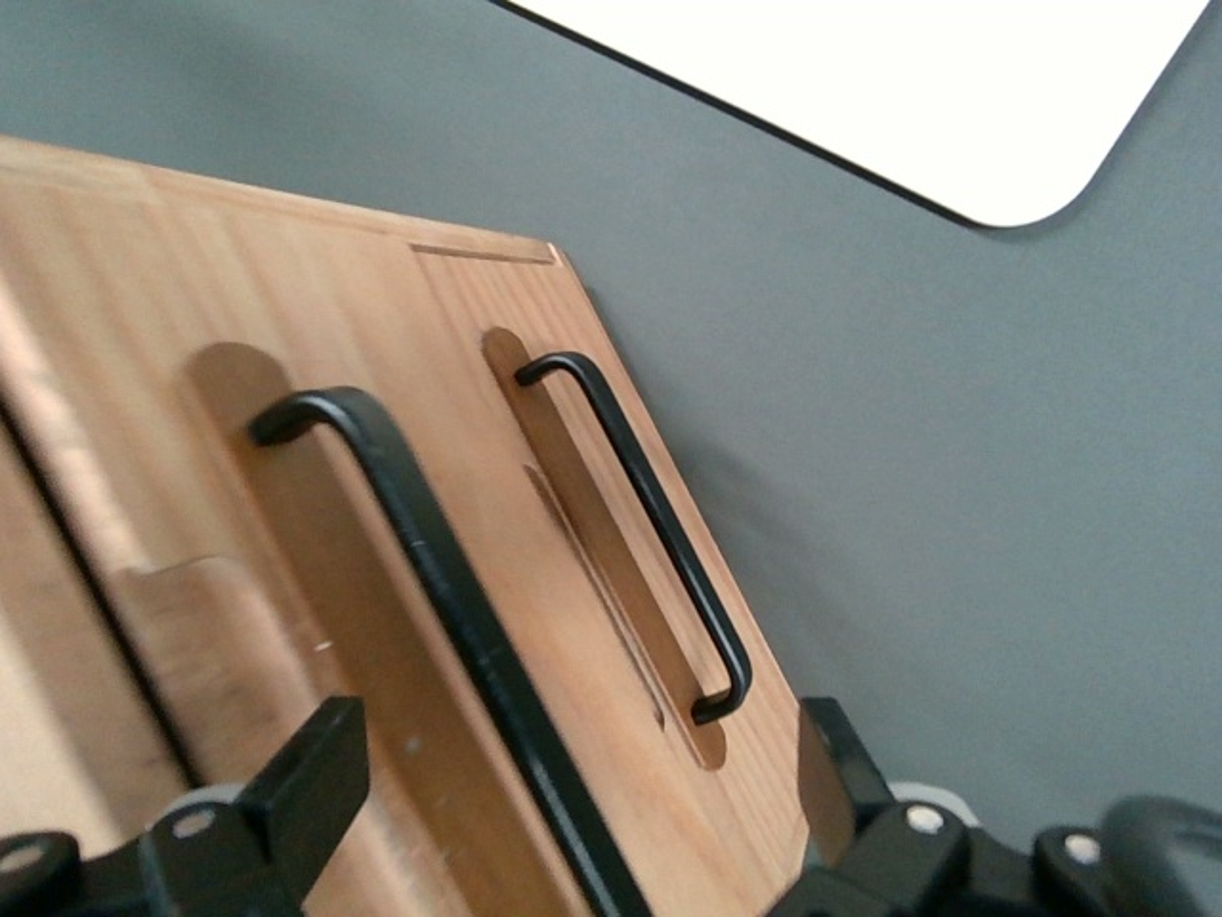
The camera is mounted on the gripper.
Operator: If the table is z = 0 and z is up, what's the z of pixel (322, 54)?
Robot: 0.0 cm.
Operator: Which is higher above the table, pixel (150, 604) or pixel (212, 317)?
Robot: Pixel (150, 604).
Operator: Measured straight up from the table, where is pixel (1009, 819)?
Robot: 0.0 cm.
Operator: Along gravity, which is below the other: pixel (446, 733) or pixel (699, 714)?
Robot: Pixel (699, 714).
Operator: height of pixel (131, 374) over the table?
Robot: 30.0 cm.
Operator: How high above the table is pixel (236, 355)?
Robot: 27.3 cm.
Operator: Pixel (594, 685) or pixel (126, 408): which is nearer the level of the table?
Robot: Pixel (594, 685).
